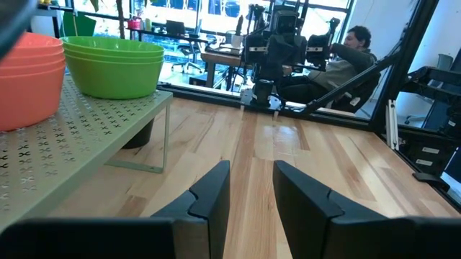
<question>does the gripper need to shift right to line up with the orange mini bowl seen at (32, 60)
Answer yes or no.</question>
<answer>no</answer>
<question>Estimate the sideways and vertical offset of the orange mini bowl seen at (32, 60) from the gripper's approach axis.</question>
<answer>The sideways and vertical offset from the gripper's axis to the orange mini bowl seen at (32, 60) is 15.8 cm to the left and 4.7 cm up.</answer>
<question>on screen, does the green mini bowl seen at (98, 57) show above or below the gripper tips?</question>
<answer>In the photo, the green mini bowl seen at (98, 57) is above the gripper tips.</answer>
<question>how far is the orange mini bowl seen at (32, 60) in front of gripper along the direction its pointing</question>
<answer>Ignoring sideways offset, the orange mini bowl seen at (32, 60) is ahead of the fingertips along the tool axis by 8.1 cm.</answer>
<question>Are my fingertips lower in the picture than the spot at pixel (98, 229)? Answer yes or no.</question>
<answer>No.</answer>
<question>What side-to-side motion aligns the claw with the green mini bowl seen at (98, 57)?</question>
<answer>Measured sideways from the fingers, the position of the green mini bowl seen at (98, 57) is 15.1 cm to the left.</answer>
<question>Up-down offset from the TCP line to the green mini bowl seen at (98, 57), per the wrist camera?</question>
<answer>To line the gripper up with the green mini bowl seen at (98, 57) in its own frame, it must move 4.5 cm up.</answer>
